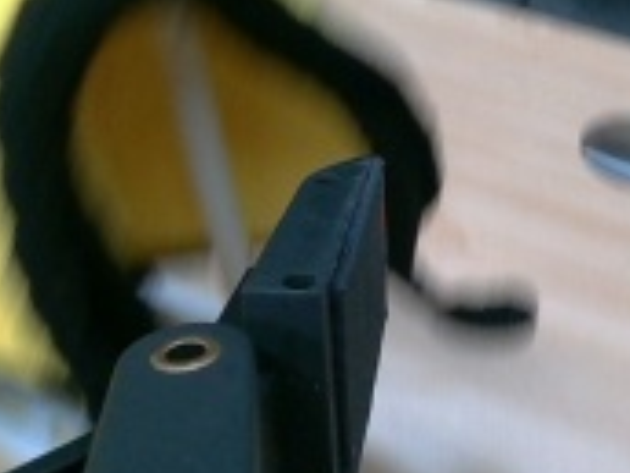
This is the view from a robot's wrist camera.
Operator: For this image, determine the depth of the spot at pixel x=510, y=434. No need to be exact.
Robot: Depth: 10 in.
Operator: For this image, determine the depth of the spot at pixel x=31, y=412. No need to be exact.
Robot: Depth: 10 in.
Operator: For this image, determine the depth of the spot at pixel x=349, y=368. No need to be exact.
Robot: Depth: 3 in.
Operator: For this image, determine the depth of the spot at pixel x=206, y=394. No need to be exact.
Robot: Depth: 3 in.
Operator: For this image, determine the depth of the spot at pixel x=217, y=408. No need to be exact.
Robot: Depth: 3 in.
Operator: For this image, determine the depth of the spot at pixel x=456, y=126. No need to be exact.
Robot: Depth: 14 in.
